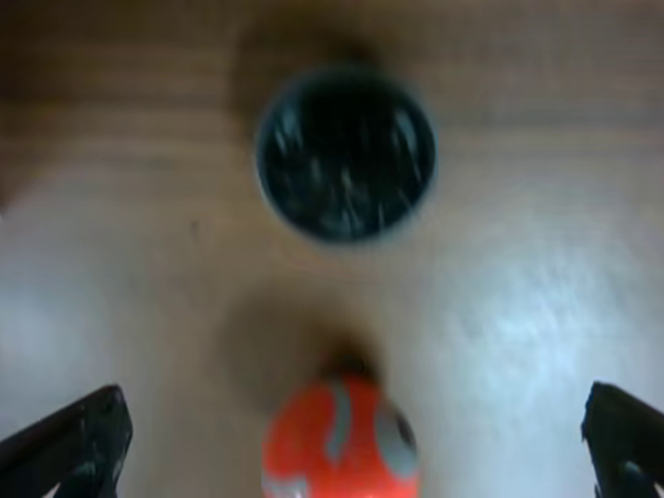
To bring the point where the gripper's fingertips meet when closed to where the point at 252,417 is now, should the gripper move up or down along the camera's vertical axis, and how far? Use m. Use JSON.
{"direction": "down", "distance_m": 0.039}

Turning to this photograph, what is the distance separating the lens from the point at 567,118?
0.464ft

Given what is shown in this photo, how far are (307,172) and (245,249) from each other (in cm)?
4.9

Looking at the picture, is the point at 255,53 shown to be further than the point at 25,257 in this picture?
No

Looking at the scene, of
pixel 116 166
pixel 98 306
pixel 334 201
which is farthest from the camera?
pixel 98 306

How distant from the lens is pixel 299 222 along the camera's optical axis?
0.14 metres

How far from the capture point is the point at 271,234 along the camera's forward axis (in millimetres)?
161

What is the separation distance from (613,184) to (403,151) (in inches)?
3.15

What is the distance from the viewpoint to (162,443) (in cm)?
20.6

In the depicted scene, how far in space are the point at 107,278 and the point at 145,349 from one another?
0.03m

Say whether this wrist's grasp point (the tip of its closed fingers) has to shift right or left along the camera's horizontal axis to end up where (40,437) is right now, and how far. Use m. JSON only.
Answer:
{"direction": "left", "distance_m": 0.051}

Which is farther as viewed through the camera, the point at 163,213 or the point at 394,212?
the point at 163,213

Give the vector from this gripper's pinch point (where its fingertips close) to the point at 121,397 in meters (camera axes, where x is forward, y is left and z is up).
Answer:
(0.002, 0.048, 0.003)

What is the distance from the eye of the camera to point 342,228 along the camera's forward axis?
13.6 cm

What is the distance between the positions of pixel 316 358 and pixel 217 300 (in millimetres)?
46

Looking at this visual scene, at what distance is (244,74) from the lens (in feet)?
0.46

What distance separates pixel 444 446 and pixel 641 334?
9.5 centimetres

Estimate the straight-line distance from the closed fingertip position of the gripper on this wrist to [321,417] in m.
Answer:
0.06

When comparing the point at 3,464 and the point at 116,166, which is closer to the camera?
the point at 3,464

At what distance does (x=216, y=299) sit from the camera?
17.3cm

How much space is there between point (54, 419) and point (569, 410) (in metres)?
0.19

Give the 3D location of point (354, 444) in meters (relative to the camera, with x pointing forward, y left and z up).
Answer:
(0.145, -0.007, -0.063)

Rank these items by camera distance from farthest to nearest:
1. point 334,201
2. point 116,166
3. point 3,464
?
1. point 116,166
2. point 334,201
3. point 3,464

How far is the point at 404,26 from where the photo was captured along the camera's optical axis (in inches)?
5.22

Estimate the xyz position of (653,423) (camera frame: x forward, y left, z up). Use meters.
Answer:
(0.072, -0.053, -0.029)

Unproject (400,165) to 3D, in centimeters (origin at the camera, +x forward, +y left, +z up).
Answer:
(12.7, -2.0, 2.4)

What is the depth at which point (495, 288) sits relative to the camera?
0.549ft
